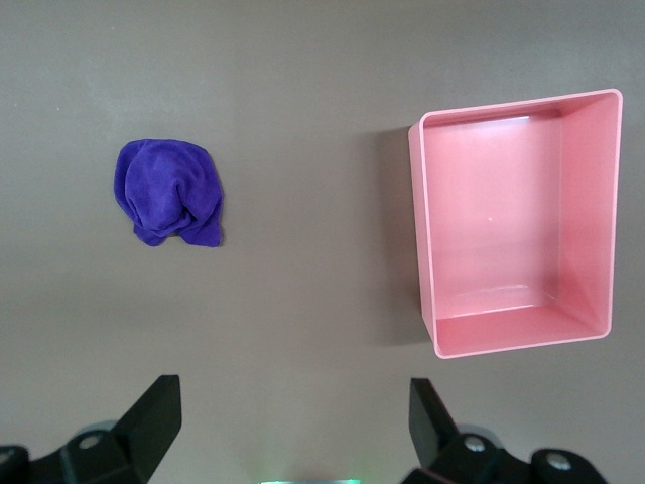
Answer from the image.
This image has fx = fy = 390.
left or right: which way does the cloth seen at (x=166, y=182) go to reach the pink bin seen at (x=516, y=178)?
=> right
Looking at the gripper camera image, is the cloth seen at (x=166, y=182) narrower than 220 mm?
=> yes
